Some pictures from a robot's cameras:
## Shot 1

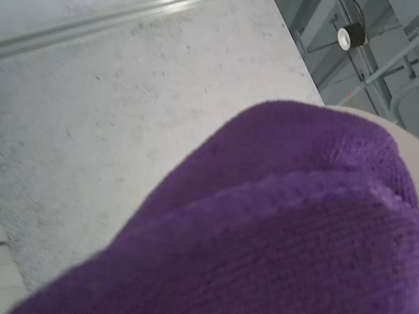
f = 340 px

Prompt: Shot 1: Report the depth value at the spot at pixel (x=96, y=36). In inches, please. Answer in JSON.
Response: {"value_in": 32.2}

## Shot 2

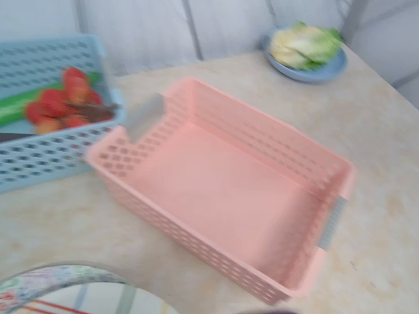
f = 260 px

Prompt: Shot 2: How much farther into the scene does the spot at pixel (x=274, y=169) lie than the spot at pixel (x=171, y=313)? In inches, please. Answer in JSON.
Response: {"value_in": 6.4}

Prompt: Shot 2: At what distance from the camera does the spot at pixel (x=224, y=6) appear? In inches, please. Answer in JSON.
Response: {"value_in": 23.9}

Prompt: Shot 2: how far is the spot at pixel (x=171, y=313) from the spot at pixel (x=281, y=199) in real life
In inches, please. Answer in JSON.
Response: {"value_in": 8.6}

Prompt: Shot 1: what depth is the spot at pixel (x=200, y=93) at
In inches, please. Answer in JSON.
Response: {"value_in": 31.8}

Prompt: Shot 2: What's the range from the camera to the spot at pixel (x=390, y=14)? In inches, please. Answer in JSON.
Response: {"value_in": 25.1}

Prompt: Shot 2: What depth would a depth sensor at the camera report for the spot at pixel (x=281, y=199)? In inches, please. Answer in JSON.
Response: {"value_in": 15.4}

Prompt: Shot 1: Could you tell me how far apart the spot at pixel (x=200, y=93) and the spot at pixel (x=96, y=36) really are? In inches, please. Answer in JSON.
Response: {"value_in": 9.7}

